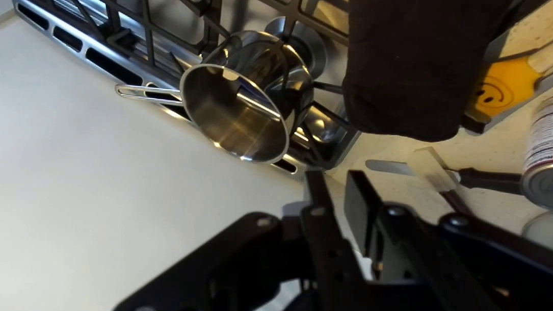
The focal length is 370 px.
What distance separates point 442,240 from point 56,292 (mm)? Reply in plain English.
approx 607mm
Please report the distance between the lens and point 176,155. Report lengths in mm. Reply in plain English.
Its depth is about 715mm.
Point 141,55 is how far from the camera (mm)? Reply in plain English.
The camera is 715mm from point 141,55.
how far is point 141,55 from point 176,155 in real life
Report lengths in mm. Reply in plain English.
It comes to 206mm.
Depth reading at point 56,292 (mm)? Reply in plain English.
Maybe 548mm.
